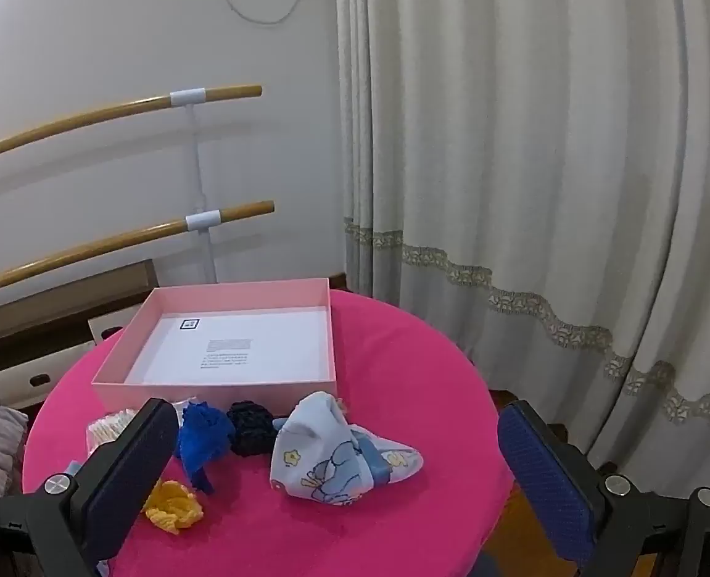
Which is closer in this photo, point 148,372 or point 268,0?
point 148,372

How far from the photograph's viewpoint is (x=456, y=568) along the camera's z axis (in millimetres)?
242

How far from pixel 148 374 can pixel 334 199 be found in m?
1.76

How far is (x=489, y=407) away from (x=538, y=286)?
898mm

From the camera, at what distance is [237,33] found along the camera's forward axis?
1.42 m

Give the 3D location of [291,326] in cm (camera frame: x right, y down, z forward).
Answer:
(-9.5, 5.7, 56.4)

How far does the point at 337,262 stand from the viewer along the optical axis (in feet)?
7.54

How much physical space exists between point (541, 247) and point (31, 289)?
2.11 metres

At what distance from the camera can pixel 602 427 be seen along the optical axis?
0.98 m

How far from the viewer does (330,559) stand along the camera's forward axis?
0.832ft

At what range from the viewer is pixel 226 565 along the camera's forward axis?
24.0 centimetres

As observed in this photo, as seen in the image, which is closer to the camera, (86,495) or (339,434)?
(86,495)

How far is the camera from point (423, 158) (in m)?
1.40

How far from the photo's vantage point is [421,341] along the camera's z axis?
1.745 ft

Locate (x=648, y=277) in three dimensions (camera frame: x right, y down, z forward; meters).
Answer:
(0.748, -0.032, 0.758)

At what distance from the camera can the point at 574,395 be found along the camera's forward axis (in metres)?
1.12

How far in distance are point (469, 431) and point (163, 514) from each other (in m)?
0.32

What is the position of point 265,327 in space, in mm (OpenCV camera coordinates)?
(-135, 59, 564)

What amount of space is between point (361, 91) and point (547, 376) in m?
1.33

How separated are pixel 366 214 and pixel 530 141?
92.8cm

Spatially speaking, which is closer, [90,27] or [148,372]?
[148,372]

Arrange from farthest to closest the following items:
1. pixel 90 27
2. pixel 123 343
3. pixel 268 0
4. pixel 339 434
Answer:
1. pixel 268 0
2. pixel 90 27
3. pixel 123 343
4. pixel 339 434

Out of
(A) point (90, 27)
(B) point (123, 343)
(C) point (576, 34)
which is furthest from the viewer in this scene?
(A) point (90, 27)
